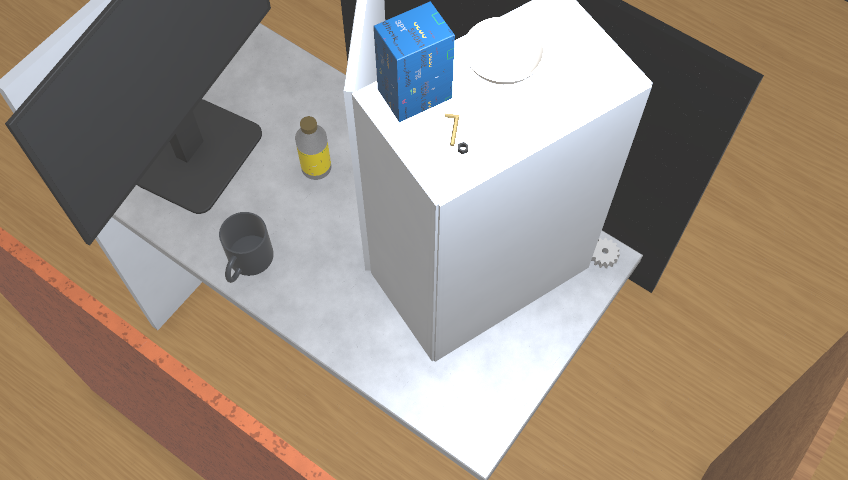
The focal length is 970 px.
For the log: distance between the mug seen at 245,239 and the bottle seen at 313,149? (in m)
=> They're about 0.21m apart.
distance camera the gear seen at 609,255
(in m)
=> Its depth is about 1.73m.
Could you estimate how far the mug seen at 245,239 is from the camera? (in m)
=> Looks like 1.76m.
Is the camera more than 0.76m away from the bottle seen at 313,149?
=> Yes.
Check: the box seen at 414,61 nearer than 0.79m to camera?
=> No.
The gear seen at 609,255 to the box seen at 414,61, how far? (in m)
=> About 0.73m, straight-line.
